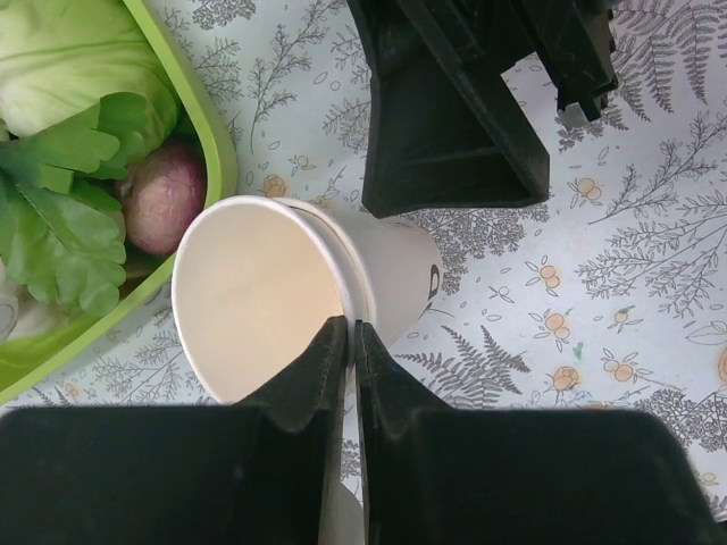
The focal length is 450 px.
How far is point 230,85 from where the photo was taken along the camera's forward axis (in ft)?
1.030

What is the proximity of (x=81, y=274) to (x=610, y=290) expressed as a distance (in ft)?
1.082

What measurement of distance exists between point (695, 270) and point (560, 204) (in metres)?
0.097

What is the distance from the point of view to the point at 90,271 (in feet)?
0.805

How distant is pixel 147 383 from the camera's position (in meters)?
0.394

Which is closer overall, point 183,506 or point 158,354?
point 183,506

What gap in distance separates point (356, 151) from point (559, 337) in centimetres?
19.4

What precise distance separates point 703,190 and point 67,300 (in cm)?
38.5

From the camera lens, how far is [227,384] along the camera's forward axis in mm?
180

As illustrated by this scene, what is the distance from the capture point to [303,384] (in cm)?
9.0

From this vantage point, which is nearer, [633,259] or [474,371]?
[633,259]

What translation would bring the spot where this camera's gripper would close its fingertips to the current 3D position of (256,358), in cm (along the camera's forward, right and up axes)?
(4.4, -4.1, -1.7)

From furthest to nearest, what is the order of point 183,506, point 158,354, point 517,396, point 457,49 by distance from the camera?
1. point 158,354
2. point 517,396
3. point 457,49
4. point 183,506

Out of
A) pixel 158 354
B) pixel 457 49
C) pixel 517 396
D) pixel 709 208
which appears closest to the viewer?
pixel 457 49

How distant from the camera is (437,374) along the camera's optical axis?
0.339 meters

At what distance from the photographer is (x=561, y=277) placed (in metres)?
0.304

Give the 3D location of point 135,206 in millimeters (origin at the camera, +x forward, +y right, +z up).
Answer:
(275, -136, 44)

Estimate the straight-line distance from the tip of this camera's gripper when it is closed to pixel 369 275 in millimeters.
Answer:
21

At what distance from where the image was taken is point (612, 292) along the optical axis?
0.299 metres

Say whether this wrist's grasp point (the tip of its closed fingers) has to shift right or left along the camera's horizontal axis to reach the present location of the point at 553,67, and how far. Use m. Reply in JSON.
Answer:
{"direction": "right", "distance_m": 0.058}

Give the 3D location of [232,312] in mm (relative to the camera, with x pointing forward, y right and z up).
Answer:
(199, -54, -16)

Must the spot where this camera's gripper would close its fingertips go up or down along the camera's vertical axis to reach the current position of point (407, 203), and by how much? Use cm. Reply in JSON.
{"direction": "up", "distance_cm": 4.7}

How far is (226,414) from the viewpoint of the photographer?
0.039m

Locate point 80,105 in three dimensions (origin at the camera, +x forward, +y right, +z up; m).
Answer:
(0.222, -0.138, 0.086)

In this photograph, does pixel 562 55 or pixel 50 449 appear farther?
pixel 562 55

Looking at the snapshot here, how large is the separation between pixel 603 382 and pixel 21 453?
0.355 metres
